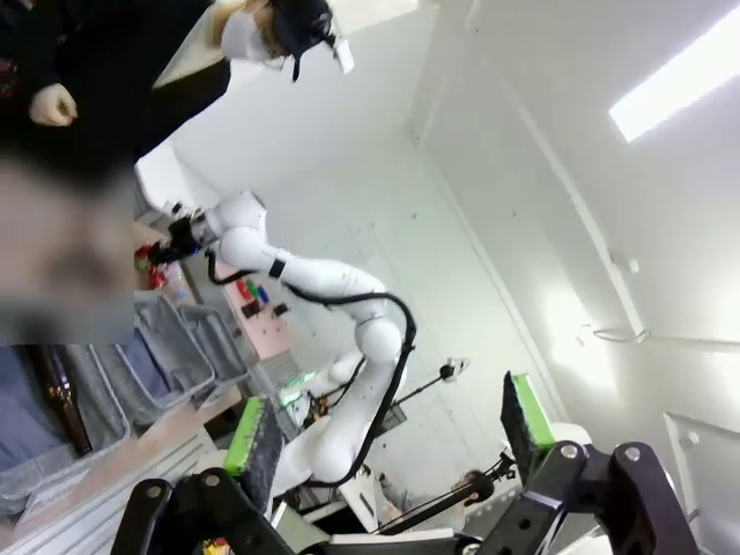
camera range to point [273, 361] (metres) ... 2.40
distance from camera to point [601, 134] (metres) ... 1.61
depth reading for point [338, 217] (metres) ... 3.63
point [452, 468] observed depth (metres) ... 3.61
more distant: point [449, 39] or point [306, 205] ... point [306, 205]
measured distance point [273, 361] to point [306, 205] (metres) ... 1.69
